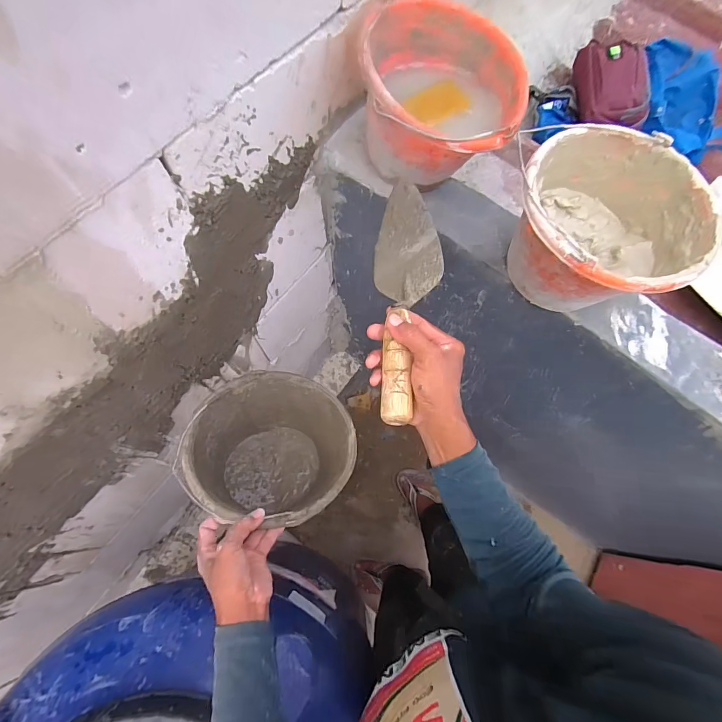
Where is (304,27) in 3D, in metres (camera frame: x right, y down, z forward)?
(-0.069, -0.407, 0.444)

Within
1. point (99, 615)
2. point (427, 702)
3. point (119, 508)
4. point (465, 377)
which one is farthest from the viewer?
point (465, 377)

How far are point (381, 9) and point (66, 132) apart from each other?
1.362ft

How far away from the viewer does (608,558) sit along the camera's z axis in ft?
3.93

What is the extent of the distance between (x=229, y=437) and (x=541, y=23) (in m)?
1.08

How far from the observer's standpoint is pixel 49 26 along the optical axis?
0.27 metres

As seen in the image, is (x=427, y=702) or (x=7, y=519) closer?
(x=427, y=702)

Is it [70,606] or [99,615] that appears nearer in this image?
[99,615]

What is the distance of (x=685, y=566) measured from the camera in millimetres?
922

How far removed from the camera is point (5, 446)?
1.453 feet

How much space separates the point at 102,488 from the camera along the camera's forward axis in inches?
25.56

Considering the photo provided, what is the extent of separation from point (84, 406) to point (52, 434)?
4.9 cm

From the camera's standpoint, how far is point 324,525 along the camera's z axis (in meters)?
1.32

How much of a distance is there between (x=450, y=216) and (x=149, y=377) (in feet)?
1.86

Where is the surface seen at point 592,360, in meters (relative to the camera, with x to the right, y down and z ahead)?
(0.386, 0.000, 0.607)

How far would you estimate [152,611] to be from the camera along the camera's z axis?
557 millimetres

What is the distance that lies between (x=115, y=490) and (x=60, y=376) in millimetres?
340

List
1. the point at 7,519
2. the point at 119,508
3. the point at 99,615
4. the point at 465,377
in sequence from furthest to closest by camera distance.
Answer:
the point at 465,377, the point at 119,508, the point at 99,615, the point at 7,519

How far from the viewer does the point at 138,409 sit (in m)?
0.61

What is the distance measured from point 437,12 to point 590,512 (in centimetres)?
121.4

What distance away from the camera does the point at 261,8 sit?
1.272 ft

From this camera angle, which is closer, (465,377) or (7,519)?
(7,519)

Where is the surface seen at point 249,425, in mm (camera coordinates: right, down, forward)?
(-208, 121, 679)
